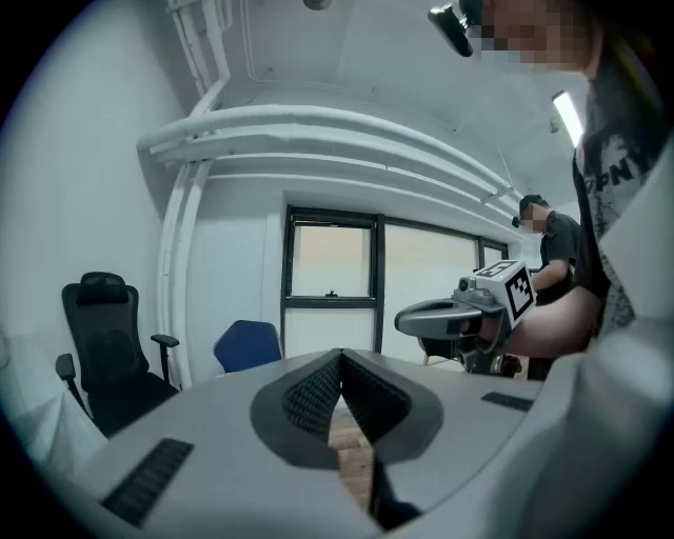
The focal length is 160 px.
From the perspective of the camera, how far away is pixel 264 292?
1.09m

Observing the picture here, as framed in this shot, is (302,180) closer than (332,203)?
Yes

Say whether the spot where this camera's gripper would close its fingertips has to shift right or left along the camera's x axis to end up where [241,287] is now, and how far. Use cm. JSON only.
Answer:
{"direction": "left", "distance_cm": 71.7}

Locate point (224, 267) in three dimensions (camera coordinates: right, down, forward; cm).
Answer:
(-85.4, -1.1, 106.2)

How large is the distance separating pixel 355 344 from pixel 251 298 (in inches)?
41.81

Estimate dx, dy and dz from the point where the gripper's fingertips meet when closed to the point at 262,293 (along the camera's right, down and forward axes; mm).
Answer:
(-549, 120, 976)

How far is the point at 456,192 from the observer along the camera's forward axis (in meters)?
1.32

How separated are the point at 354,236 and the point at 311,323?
95.7cm

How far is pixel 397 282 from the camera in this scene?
5.209 ft

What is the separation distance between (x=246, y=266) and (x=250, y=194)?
0.59 metres

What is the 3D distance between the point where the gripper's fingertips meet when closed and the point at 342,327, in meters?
1.47

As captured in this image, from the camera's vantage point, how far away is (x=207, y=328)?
3.294ft

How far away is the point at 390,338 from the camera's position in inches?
60.05

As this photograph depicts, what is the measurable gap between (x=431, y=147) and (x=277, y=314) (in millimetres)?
1674

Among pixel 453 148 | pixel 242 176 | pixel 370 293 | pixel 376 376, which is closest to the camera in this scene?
pixel 376 376

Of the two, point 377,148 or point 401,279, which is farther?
point 401,279

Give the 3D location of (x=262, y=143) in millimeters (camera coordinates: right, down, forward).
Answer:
(-501, -846, 845)

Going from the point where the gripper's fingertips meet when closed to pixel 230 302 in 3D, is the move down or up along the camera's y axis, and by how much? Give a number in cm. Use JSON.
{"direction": "down", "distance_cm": 19.8}

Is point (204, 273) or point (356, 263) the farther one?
point (356, 263)

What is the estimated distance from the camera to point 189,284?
100.0 centimetres

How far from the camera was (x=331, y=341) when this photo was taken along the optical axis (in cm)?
145.9

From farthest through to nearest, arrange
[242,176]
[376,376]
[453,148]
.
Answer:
1. [242,176]
2. [453,148]
3. [376,376]

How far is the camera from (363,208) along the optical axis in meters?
1.47

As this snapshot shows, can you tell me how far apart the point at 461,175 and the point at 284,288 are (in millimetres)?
1898

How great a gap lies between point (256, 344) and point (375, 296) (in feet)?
3.58

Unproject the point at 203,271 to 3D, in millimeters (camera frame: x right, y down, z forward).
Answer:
(-1044, 14, 1030)

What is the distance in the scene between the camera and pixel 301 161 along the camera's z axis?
3.691ft
